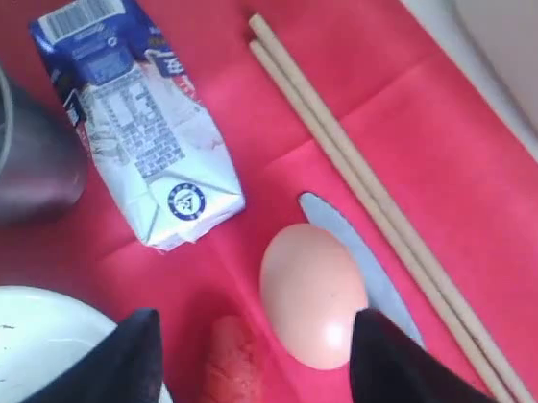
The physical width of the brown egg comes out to 4 cm.
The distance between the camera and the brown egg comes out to 18 cm.
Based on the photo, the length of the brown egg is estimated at 6 cm.
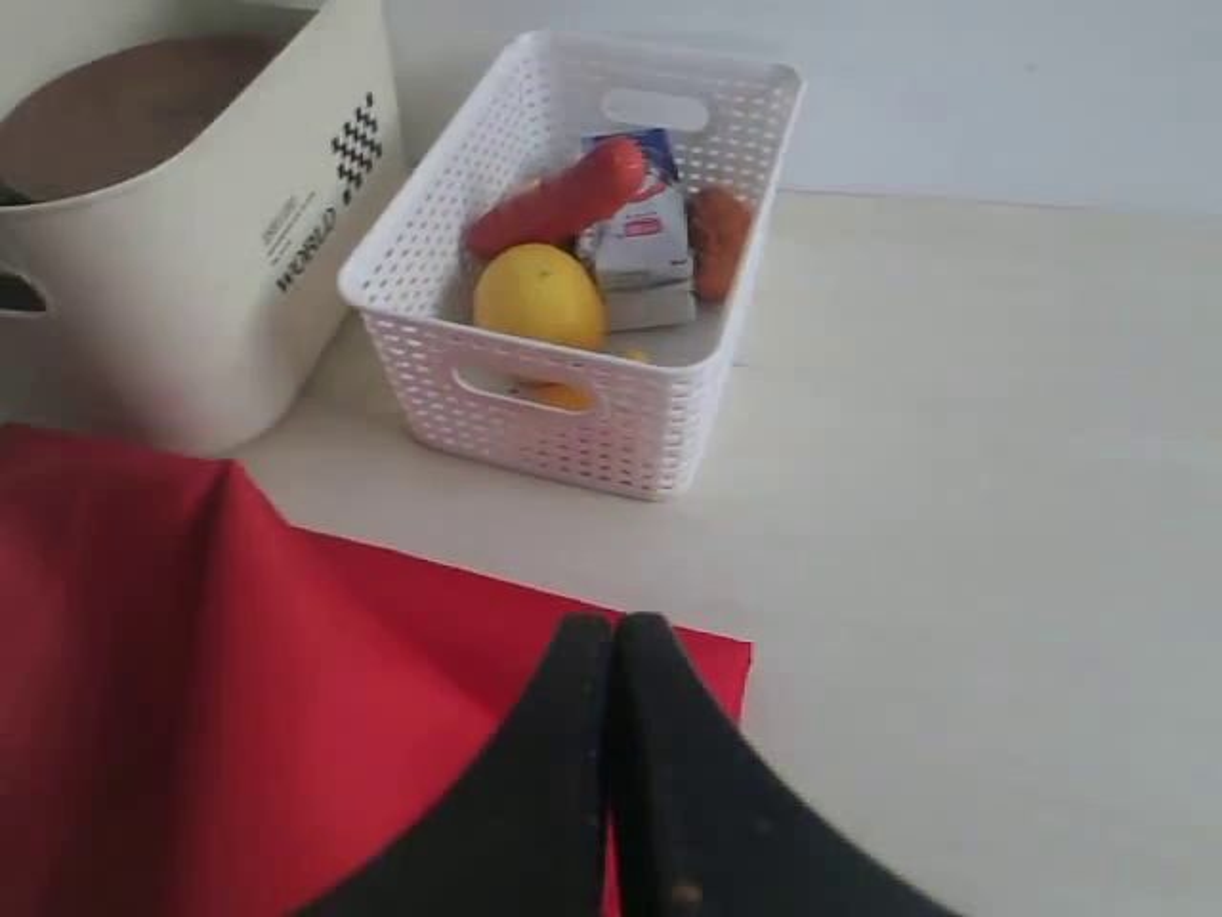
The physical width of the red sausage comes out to 3 cm.
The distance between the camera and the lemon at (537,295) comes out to 39 cm.
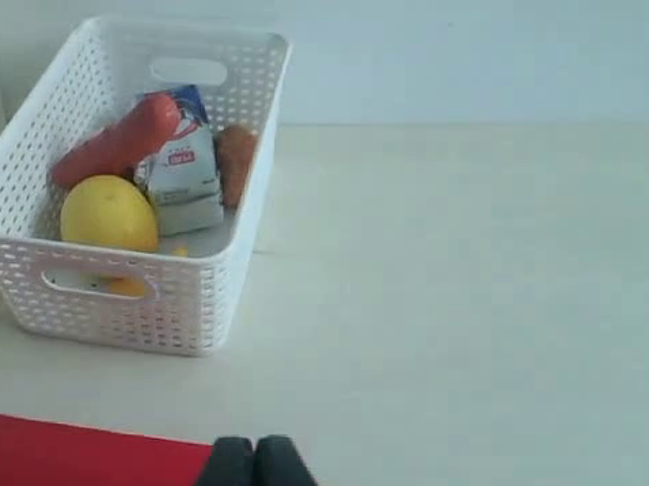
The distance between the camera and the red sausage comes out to 40 cm.
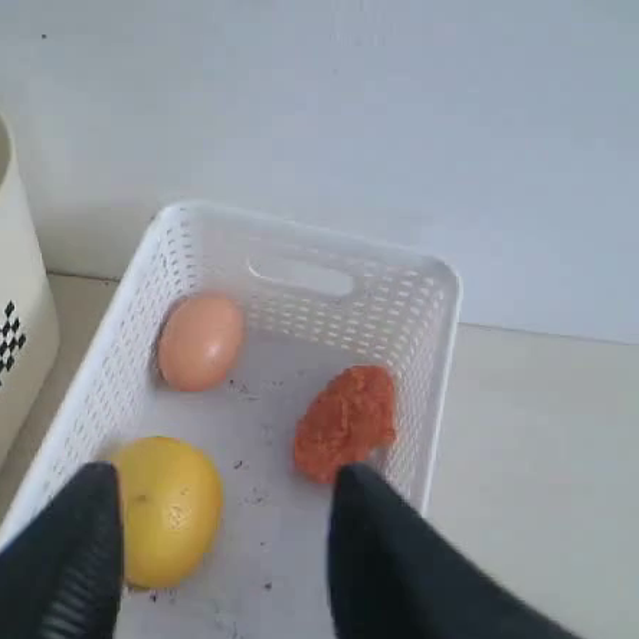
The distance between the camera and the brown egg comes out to 36 cm.
